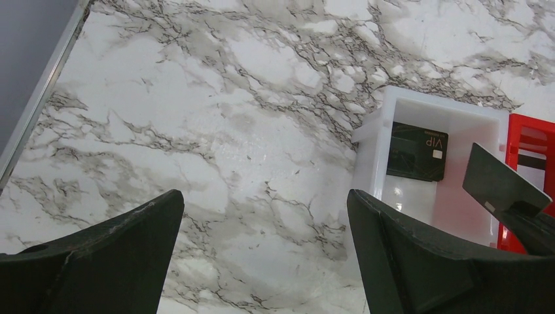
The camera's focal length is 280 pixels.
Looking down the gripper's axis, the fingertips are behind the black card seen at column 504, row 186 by 2.6cm.
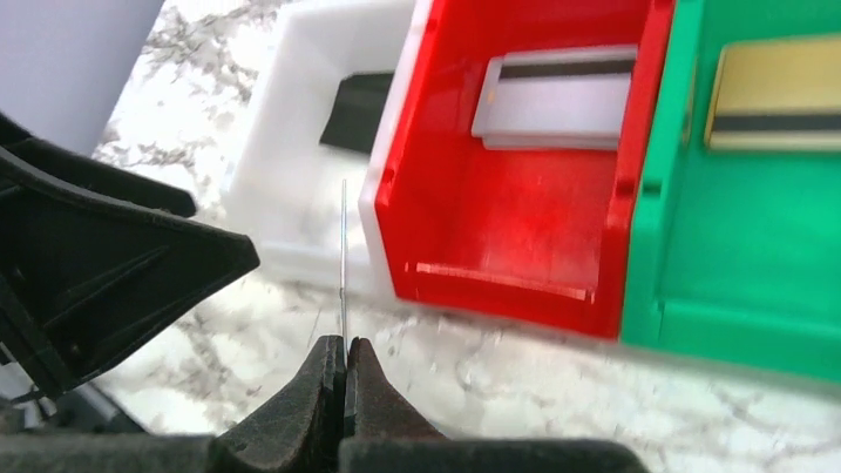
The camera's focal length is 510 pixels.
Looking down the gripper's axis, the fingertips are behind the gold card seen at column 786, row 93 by 14.2cm.
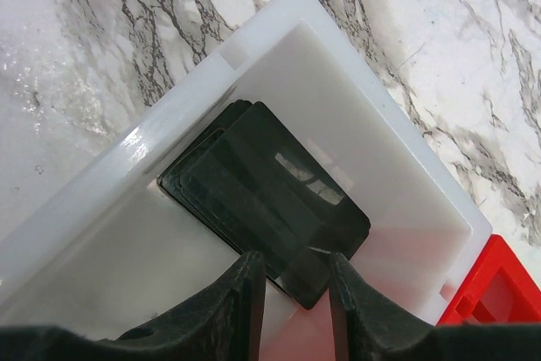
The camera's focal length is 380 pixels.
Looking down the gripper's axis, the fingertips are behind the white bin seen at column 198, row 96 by 1.1cm.
